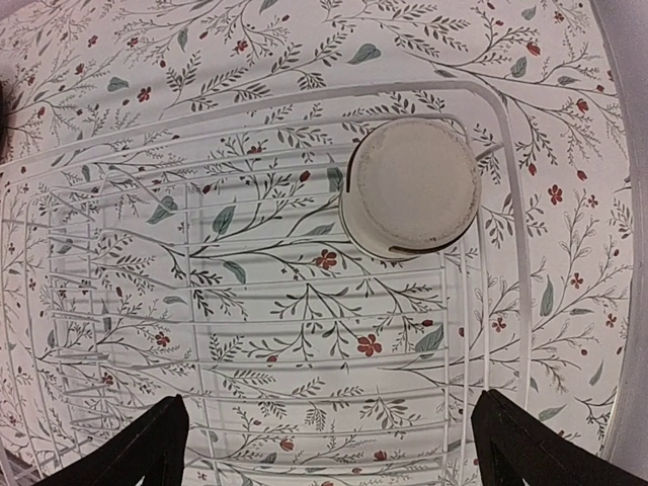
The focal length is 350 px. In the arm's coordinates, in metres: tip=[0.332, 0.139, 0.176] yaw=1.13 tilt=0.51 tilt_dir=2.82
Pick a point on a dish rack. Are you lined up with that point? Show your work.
Dish rack: pixel (325, 291)
Spot straight below the gripper: (343, 322)
Offset right in the picture: about -0.014 m
Offset up in the picture: about 0.024 m
Picture right, in the arm's axes = (cos(yaw), sin(yaw)) = (cos(1.13), sin(1.13)) = (0.427, 0.904)
Picture up, in the arm's axes = (-sin(yaw), cos(yaw)) = (-0.904, 0.427)
Move = offset right * picture right + offset up * picture up = -0.014 * (0.427, 0.904) + 0.024 * (-0.904, 0.427) = (-0.028, -0.002) m
New position = tip + move = (0.332, 0.139) + (-0.028, -0.002) = (0.304, 0.137) m
Length of the move = sqrt((-0.028)^2 + (-0.002)^2) = 0.028 m
Lined up (within 0.02 m)? 0.028 >= 0.02, so no
